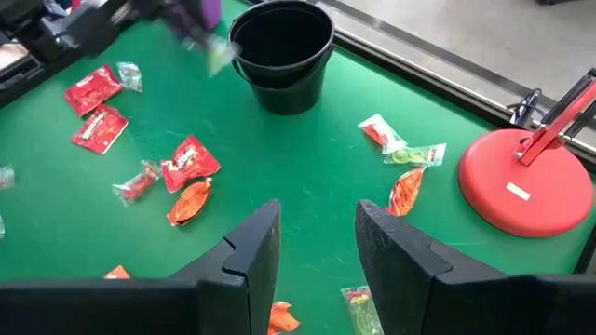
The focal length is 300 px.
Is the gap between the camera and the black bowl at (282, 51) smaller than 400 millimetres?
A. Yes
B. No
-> B
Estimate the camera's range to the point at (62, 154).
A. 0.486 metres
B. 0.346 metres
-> A
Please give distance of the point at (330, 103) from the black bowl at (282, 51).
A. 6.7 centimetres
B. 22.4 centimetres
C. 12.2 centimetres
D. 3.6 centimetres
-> C
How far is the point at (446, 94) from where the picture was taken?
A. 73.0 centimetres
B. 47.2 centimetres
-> B
